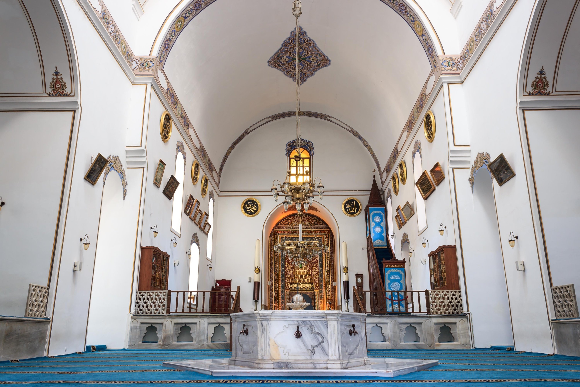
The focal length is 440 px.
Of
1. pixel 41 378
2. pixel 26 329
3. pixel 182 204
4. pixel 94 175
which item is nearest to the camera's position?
pixel 41 378

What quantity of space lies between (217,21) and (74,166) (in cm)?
501

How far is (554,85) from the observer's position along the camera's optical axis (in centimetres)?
603

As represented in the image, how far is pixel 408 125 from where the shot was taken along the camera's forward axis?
10.6 meters

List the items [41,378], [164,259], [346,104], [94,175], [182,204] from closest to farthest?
[41,378], [94,175], [164,259], [182,204], [346,104]

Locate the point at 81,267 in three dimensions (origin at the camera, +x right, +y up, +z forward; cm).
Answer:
(-289, -103, 609)

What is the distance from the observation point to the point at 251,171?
1503 cm

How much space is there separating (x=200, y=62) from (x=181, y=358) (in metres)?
6.82

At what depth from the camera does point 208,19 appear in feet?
30.4

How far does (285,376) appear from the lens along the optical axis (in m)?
3.68

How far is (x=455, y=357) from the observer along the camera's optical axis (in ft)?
18.1

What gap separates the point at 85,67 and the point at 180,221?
4.64 m

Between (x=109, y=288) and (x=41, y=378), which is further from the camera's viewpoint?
(x=109, y=288)

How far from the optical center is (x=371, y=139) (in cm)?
1412

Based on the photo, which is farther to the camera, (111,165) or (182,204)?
(182,204)

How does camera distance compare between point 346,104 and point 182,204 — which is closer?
point 182,204

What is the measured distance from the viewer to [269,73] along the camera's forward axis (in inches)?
484

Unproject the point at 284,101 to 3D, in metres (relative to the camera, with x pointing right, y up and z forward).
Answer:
(-0.18, 2.95, 14.22)

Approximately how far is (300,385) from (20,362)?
128 inches

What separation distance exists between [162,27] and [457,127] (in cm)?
585

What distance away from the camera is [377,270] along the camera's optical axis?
11633 millimetres

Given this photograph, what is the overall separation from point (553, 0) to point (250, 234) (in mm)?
10801

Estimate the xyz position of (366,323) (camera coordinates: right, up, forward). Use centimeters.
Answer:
(134, -227, 773)
